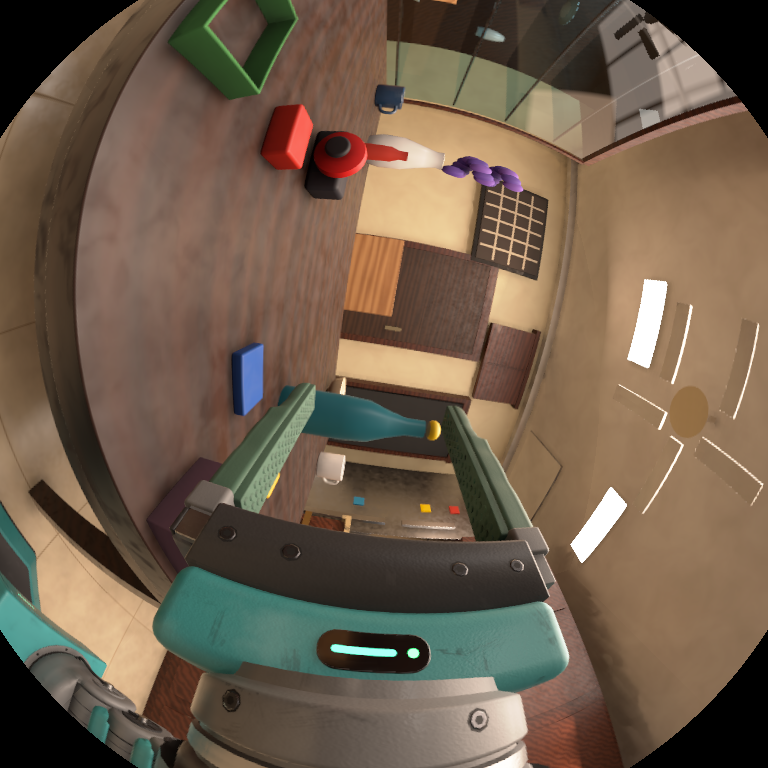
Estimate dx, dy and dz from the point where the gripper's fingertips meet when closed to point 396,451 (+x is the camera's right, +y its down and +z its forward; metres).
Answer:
(0.158, 0.825, 3.177)

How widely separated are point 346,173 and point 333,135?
62 millimetres

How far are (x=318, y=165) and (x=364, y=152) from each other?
0.060 m

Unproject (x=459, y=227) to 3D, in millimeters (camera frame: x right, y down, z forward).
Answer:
(809, -1676, 2540)

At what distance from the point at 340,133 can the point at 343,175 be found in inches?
2.53

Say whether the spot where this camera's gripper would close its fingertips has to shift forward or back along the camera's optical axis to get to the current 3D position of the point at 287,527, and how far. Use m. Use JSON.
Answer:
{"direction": "back", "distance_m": 0.113}

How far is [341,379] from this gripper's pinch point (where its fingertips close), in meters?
0.685

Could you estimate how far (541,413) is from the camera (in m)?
2.935

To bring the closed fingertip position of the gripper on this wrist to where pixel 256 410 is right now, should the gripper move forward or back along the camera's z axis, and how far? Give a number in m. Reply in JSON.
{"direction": "forward", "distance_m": 0.144}

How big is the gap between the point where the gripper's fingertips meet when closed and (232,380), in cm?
15.9

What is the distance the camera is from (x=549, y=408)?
109.68 inches

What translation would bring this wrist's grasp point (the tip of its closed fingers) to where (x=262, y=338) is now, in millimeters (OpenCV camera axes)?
(-140, -68, 130)

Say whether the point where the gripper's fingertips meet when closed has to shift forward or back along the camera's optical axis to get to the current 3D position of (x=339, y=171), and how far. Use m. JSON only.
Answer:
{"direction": "forward", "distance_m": 0.097}

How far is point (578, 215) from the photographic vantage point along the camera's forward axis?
2.246 m

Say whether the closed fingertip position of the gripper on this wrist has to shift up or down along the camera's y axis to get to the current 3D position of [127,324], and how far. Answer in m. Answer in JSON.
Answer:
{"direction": "up", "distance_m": 0.046}

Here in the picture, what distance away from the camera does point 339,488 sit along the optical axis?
8.441ft

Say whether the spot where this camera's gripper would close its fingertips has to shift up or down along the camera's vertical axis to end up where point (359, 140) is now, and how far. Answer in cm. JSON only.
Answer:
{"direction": "up", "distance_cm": 32.0}

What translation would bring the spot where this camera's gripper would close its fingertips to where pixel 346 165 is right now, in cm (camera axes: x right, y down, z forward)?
(-4.3, -28.2, 9.3)

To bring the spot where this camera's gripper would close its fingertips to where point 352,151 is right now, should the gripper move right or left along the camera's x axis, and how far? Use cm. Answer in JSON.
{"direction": "left", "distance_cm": 3.6}

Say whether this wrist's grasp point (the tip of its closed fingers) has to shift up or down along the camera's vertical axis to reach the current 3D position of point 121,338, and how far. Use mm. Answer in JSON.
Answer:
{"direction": "up", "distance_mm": 38}
